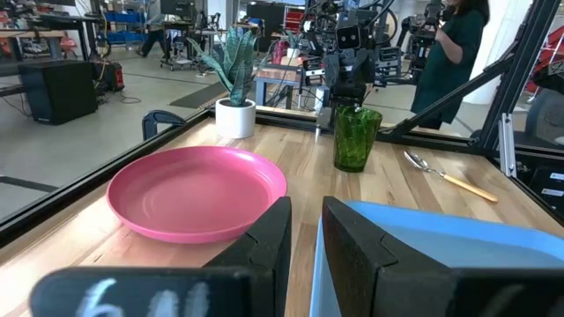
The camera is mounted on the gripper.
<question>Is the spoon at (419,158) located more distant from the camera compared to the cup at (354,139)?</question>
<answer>Yes.</answer>
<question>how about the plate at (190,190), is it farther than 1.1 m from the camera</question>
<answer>No.</answer>
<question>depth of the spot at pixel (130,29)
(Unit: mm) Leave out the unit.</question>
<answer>4703</answer>
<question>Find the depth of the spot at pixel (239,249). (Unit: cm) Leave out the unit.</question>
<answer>6.5</answer>
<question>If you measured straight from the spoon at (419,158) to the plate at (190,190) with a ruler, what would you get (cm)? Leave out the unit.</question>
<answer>48.6</answer>
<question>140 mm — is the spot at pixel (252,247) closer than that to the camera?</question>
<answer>Yes.</answer>
